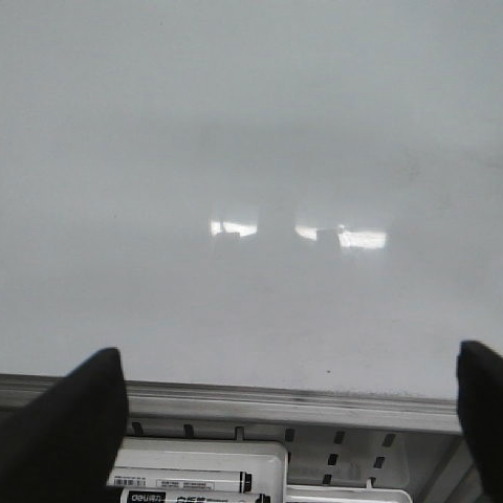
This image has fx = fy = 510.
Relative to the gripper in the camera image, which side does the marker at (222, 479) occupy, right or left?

left

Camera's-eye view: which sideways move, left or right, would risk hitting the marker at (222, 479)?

left

